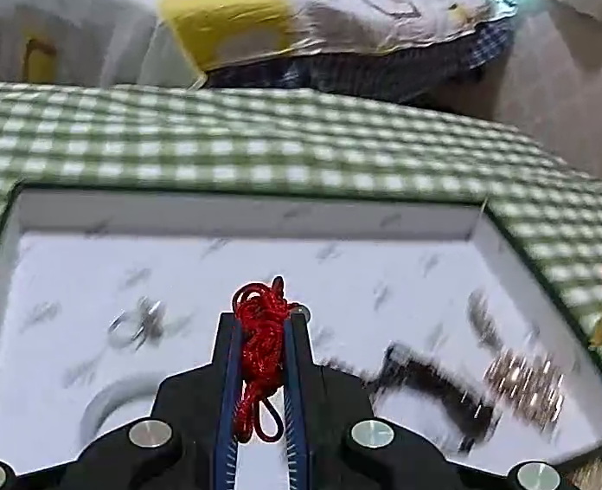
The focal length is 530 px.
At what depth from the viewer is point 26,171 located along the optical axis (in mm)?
346

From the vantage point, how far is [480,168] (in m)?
0.50

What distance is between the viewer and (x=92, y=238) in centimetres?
30.8

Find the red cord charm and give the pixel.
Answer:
(258, 364)

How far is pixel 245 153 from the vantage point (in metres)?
0.42

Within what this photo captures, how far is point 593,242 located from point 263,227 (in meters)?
0.33

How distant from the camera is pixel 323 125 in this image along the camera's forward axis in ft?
1.81

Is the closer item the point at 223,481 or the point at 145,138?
the point at 223,481

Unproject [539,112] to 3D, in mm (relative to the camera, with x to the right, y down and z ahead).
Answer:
(821, -433, 1657)

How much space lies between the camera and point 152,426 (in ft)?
0.25

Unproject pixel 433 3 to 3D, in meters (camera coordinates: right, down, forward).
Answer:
(0.338, -0.588, 1.198)

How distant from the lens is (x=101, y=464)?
6.8 centimetres

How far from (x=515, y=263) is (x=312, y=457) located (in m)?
0.32

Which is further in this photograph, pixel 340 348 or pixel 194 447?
pixel 340 348

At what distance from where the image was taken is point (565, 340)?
12.04 inches

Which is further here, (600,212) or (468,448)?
(600,212)

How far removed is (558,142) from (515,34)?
1.291 ft

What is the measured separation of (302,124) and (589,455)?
1.376 ft
